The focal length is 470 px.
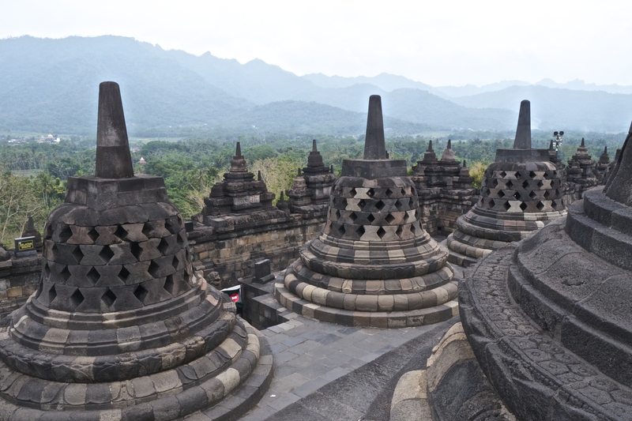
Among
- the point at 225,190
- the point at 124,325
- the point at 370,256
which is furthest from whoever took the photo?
the point at 225,190

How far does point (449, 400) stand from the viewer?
2.72 meters

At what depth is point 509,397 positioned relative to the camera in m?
2.29

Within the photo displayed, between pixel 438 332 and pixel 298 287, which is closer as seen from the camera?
pixel 438 332

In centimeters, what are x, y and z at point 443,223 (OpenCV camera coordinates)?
(546, 57, 2031)

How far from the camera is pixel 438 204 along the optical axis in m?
20.2

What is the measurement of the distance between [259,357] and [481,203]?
729 cm

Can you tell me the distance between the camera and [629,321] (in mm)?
2102

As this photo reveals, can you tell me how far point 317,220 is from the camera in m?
15.9

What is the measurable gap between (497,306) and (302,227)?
1278cm

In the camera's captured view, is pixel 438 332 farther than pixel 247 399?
Yes

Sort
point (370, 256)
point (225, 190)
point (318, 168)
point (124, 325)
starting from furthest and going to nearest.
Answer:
point (318, 168), point (225, 190), point (370, 256), point (124, 325)

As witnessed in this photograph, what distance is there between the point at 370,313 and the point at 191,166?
6106cm

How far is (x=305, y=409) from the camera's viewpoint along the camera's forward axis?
506 centimetres

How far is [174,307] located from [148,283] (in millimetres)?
372

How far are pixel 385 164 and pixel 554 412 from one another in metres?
6.24

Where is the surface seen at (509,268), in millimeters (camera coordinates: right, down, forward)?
(1285, 387, 3146)

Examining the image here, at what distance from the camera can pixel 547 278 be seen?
2637mm

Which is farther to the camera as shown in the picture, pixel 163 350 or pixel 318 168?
pixel 318 168

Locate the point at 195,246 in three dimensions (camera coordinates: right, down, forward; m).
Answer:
(-3.24, 0.96, 12.77)

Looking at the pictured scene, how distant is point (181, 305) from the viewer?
16.3ft

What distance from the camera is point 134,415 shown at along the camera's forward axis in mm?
4297

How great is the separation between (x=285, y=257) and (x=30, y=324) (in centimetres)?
1052
